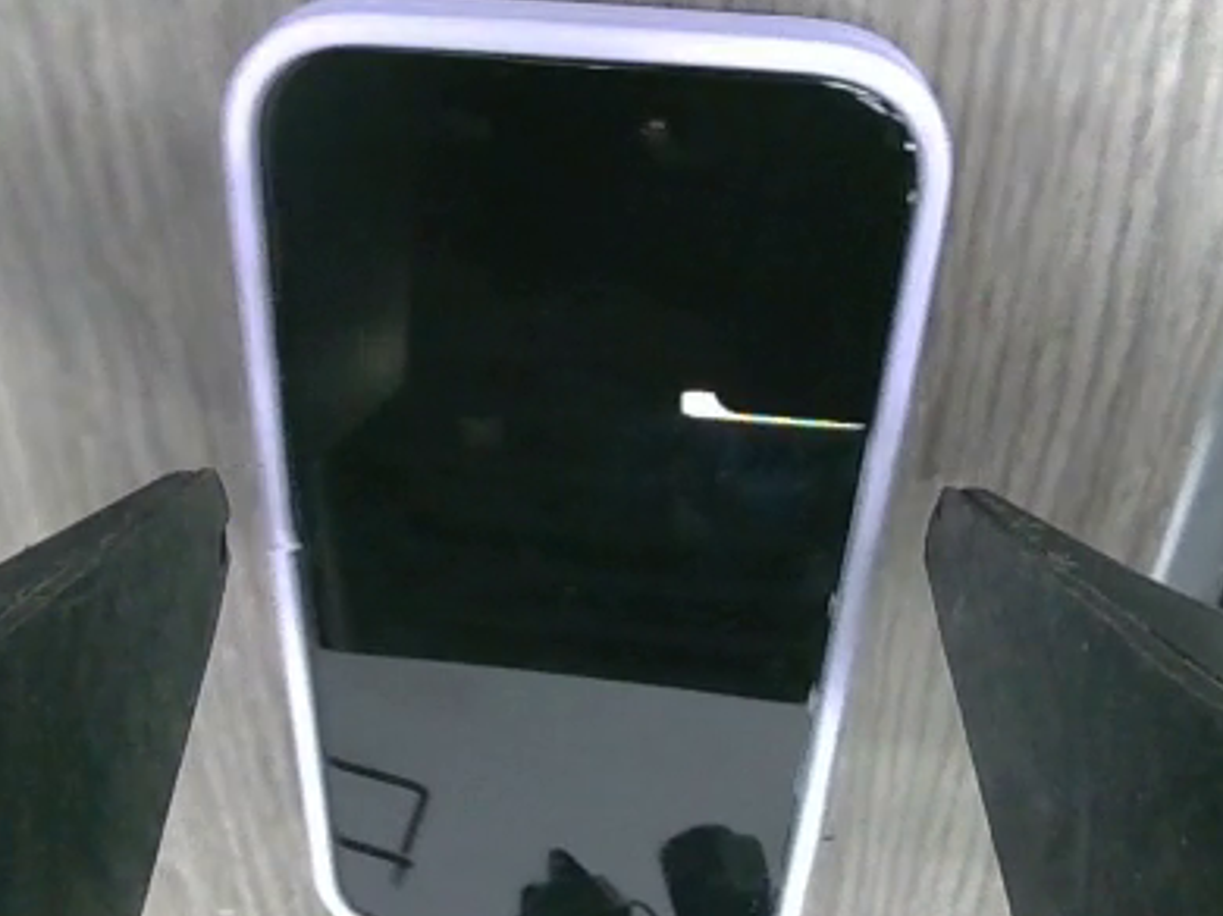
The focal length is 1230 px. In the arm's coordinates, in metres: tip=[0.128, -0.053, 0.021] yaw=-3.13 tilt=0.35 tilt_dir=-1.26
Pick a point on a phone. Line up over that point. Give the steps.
Phone: pixel (584, 271)
Where the gripper would land: (573, 502)
Error right in the picture ≈ 0.001 m
Error up in the picture ≈ 0.031 m
Picture right, in the arm's axes = (cos(yaw), sin(yaw)) = (cos(-3.13), sin(-3.13)) = (-1.000, -0.012)
Picture up, in the arm's axes = (-sin(yaw), cos(yaw)) = (0.012, -1.000)
Move = error right × picture right + error up × picture up = 0.001 × (-1.000, -0.012) + 0.031 × (0.012, -1.000) = (-0.001, -0.031) m
Target = tip + move = (0.128, -0.053) + (-0.001, -0.031) = (0.127, -0.084) m
Distance to move = √((-0.001)² + (-0.031)²) = 0.031 m
Lined up already (within 0.02 m)? 0.031 ≥ 0.02, so no
